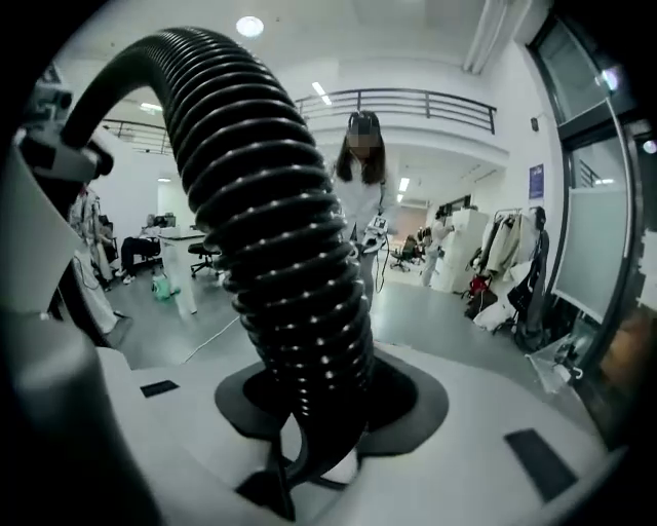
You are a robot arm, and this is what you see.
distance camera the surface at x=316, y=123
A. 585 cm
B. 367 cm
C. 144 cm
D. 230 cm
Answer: D
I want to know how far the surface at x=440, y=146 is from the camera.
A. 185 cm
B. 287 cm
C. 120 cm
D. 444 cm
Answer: A
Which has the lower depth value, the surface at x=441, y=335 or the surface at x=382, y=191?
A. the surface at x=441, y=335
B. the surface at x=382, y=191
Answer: B
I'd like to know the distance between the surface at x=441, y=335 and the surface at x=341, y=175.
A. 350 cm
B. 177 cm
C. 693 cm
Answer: B
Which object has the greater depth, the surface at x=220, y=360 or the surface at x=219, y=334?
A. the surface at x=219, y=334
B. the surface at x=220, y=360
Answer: A
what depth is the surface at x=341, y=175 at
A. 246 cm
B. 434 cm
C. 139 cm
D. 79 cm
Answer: D
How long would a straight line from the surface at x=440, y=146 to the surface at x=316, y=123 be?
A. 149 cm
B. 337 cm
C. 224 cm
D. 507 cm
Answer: C
